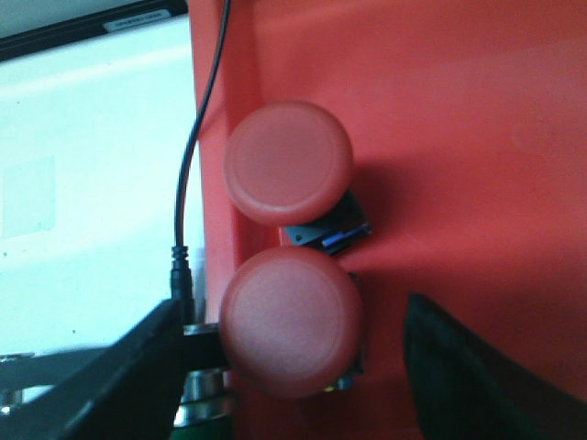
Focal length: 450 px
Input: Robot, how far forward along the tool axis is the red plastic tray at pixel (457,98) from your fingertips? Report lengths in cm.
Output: 10.9 cm
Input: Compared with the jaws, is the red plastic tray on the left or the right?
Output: right
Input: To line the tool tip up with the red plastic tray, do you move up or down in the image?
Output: up
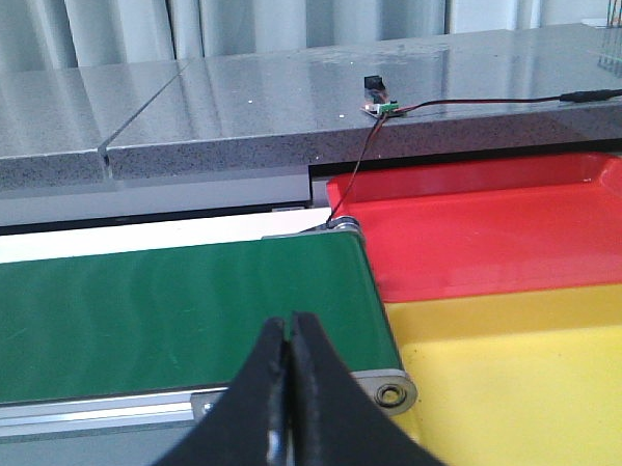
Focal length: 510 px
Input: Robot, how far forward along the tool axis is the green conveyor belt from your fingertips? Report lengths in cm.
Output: 17.8 cm
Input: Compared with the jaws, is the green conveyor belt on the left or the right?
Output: left
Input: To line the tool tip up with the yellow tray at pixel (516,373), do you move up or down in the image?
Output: down
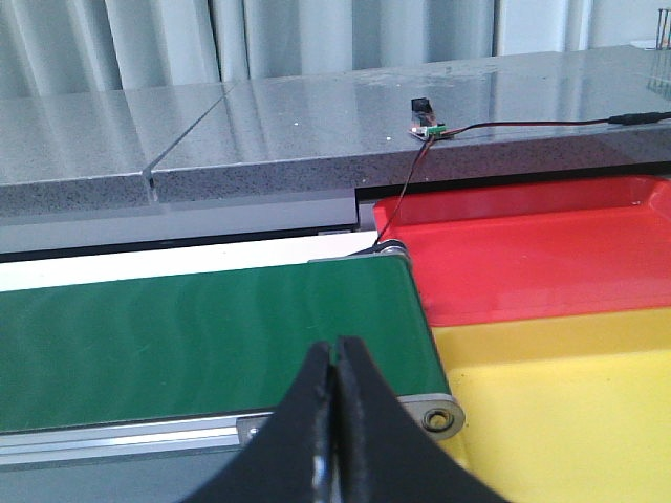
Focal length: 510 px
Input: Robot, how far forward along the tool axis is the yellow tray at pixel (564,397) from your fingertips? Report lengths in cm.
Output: 18.6 cm
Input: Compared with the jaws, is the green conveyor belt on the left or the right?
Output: left
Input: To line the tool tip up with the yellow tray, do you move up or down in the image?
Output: down
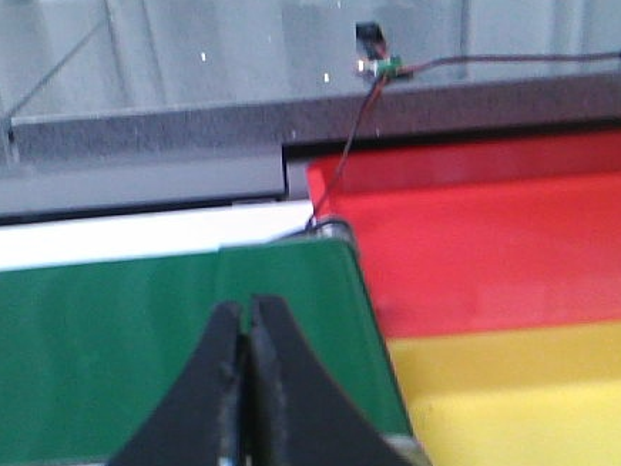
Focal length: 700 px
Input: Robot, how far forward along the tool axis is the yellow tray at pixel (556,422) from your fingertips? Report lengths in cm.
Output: 18.4 cm
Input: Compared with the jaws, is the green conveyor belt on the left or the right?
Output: left
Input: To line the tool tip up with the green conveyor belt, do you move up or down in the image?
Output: down
